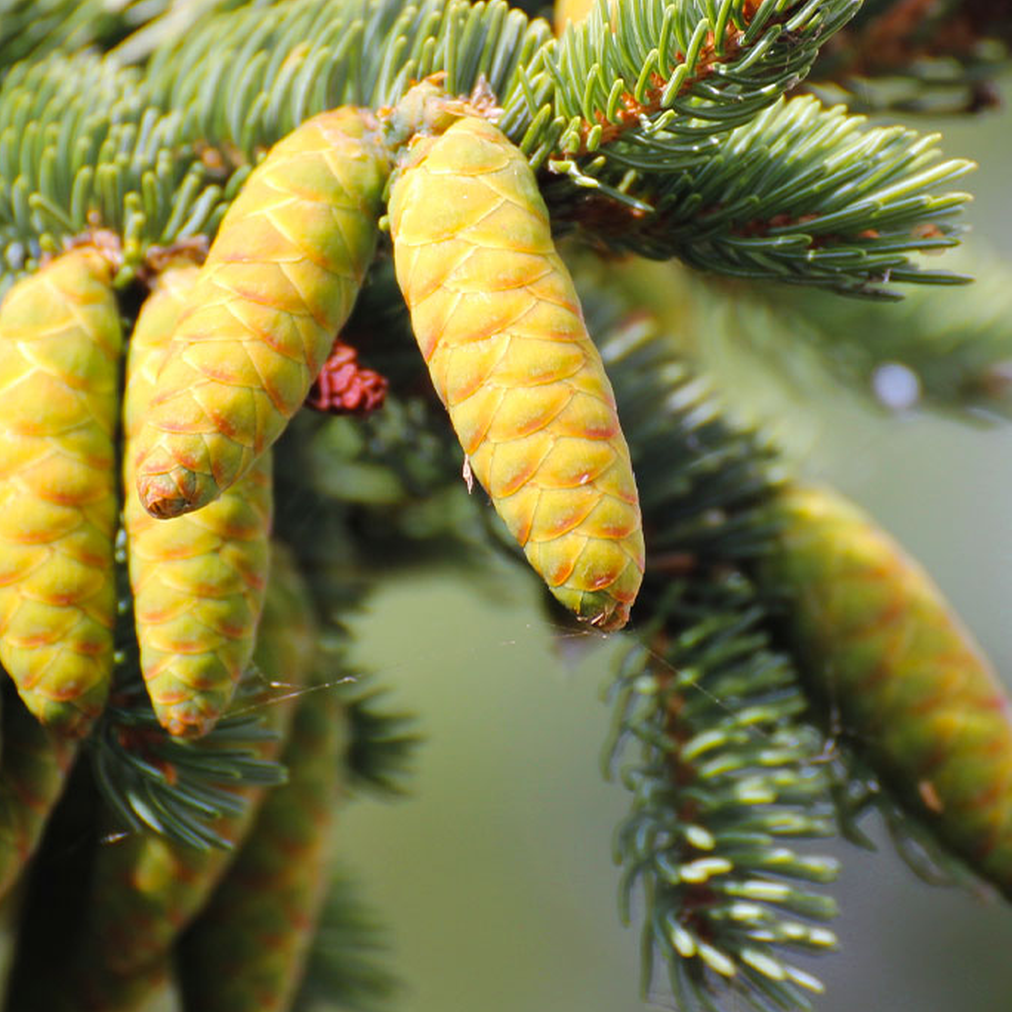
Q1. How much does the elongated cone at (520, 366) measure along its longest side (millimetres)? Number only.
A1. 51

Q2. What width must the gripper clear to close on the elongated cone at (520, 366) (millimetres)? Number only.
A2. 15

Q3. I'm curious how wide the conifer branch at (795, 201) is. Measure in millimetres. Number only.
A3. 20

